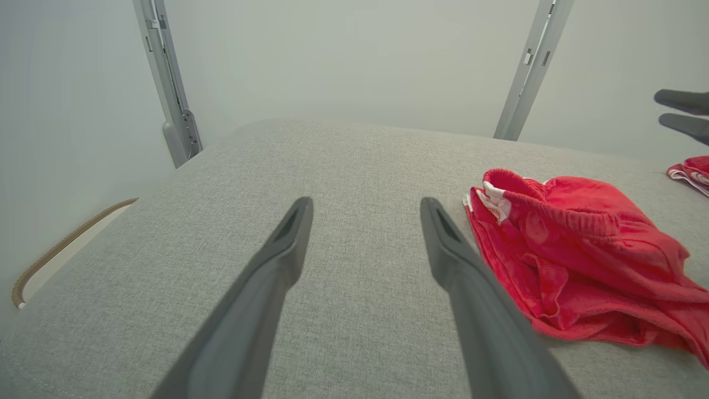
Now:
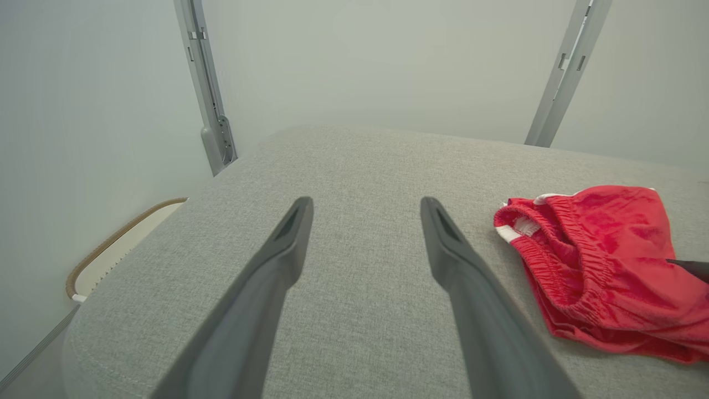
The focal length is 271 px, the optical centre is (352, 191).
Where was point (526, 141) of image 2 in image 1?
[495, 135]
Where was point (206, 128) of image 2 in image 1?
[168, 123]
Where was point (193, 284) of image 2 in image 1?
[136, 288]
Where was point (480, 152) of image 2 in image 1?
[446, 145]
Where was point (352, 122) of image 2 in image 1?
[323, 116]
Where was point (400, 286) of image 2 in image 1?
[359, 283]
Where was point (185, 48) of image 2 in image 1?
[142, 37]
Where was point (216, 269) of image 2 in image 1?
[163, 271]
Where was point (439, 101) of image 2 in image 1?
[410, 95]
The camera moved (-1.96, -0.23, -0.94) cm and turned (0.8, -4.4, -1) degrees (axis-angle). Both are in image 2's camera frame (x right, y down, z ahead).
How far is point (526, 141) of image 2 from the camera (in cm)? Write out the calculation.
In image 1: (495, 135)
Lens distortion: small
With the camera's turn undone = (495, 135) rotated by (-0.8, 4.4, 1) degrees = (523, 139)
Parallax in x = 523 - 526 = -3 px, too small to triangulate
Depth by eye ≈ 76.2 cm
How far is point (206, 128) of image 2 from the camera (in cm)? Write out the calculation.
In image 1: (168, 123)
Lens distortion: small
With the camera's turn undone = (168, 123) rotated by (-0.8, 4.4, 1) degrees = (199, 127)
Parallax in x = 199 - 206 = -7 px, too small to triangulate
Depth by eye ≈ 79.8 cm
